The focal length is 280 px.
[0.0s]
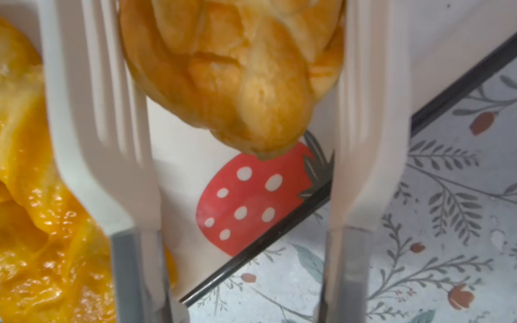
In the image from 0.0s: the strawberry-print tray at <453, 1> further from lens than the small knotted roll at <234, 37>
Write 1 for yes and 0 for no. 1
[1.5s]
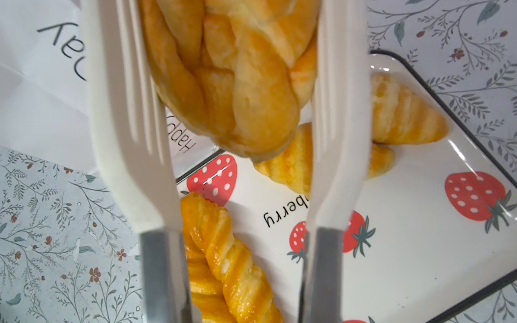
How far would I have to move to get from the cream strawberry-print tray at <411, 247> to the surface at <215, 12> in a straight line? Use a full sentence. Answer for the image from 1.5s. The distance separating the cream strawberry-print tray at <411, 247> and the surface at <215, 12> is roughly 0.298 m.
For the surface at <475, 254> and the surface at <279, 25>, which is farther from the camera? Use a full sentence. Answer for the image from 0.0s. Out of the surface at <475, 254> and the surface at <279, 25>, the one further from the camera is the surface at <475, 254>.
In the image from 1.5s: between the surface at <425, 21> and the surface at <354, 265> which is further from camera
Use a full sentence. Between the surface at <425, 21> and the surface at <354, 265>, the one lying at greater depth is the surface at <425, 21>.
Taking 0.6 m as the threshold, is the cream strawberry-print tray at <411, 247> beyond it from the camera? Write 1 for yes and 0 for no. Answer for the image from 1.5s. 0
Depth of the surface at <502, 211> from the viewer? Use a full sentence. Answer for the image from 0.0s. From where the picture was taken, the surface at <502, 211> is about 0.135 m away.
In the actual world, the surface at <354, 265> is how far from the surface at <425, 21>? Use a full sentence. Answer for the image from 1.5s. The distance separating the surface at <354, 265> and the surface at <425, 21> is roughly 0.294 m.
